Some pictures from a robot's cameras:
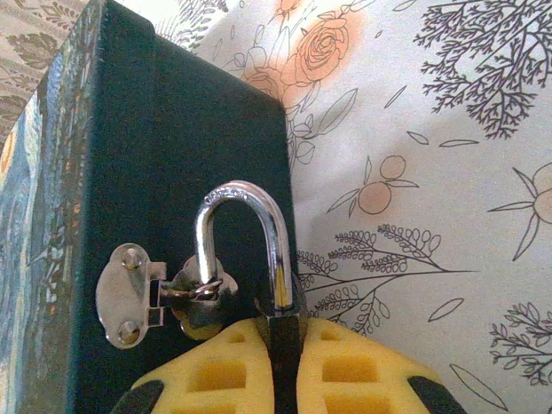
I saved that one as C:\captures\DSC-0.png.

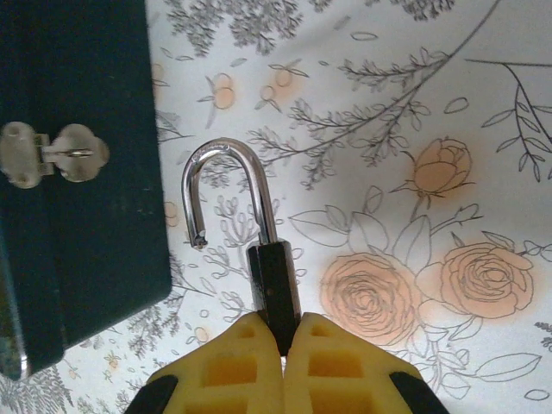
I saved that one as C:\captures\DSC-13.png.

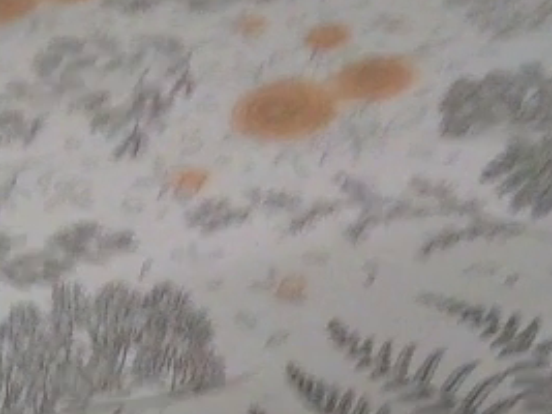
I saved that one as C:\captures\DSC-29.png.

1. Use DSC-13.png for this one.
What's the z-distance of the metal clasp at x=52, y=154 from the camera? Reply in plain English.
Around 12.5 centimetres.
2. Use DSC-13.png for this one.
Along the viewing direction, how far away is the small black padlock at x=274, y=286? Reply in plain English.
The small black padlock at x=274, y=286 sits about 8.8 centimetres away.
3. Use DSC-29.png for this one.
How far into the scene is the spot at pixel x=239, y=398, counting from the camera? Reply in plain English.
Roughly 22.7 centimetres from the viewpoint.
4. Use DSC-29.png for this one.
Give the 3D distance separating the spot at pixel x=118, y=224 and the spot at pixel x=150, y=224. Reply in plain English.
Somewhere around 1.1 centimetres.
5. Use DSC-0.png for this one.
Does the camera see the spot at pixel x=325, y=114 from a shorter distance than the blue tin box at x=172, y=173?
no
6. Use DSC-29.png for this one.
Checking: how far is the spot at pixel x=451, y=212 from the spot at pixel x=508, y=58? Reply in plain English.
Best guess: 9.5 centimetres.
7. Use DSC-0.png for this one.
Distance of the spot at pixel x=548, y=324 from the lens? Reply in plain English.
Maybe 7.6 centimetres.
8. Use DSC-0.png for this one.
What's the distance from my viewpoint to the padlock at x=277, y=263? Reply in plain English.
About 7.7 centimetres from the camera.
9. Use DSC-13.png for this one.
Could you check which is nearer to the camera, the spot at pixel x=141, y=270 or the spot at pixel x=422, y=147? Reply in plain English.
Closer: the spot at pixel x=422, y=147
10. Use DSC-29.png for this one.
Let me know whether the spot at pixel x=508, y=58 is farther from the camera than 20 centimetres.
yes
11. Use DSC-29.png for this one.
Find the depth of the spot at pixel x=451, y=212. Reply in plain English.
Roughly 27.6 centimetres.
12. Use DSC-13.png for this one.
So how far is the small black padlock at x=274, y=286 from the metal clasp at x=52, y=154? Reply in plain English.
Best guess: 10.1 centimetres.
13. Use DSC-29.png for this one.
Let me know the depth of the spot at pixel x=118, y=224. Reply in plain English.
About 28.5 centimetres from the camera.
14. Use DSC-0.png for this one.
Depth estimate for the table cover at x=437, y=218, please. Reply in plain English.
The depth is 9.6 centimetres.
